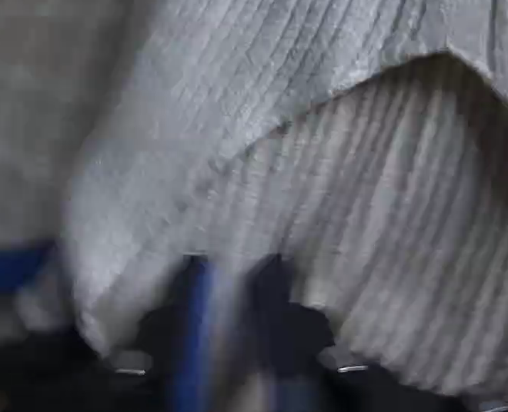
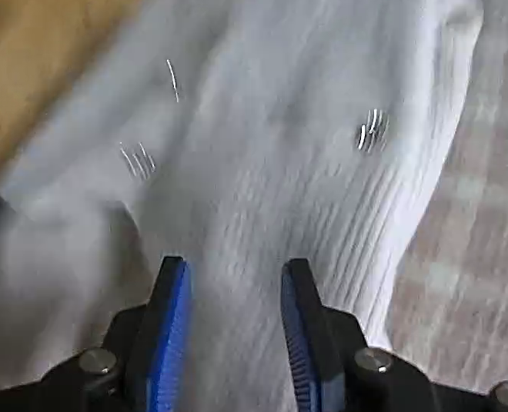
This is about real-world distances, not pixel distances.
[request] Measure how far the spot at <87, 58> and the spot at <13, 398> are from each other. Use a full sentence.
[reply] As the crow flies, the spot at <87, 58> to the spot at <13, 398> is 0.32 m.
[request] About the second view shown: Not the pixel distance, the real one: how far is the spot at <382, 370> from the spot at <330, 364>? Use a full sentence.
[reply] The 3D distance between the spot at <382, 370> and the spot at <330, 364> comes to 0.01 m.
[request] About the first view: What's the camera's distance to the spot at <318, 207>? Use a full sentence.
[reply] Looking through the camera, the spot at <318, 207> is about 0.11 m away.
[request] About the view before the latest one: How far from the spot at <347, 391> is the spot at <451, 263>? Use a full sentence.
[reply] The Euclidean distance from the spot at <451, 263> to the spot at <347, 391> measures 0.04 m.
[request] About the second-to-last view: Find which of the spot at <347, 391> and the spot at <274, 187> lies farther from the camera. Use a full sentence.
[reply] Ranking the spot at <347, 391> and the spot at <274, 187> by depth, the farther comes out as the spot at <274, 187>.
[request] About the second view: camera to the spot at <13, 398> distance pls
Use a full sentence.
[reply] The z-distance from the camera to the spot at <13, 398> is 0.07 m.
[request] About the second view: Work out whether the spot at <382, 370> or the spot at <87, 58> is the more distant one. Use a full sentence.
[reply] Given the spot at <382, 370> and the spot at <87, 58>, the farther one from the lens is the spot at <87, 58>.
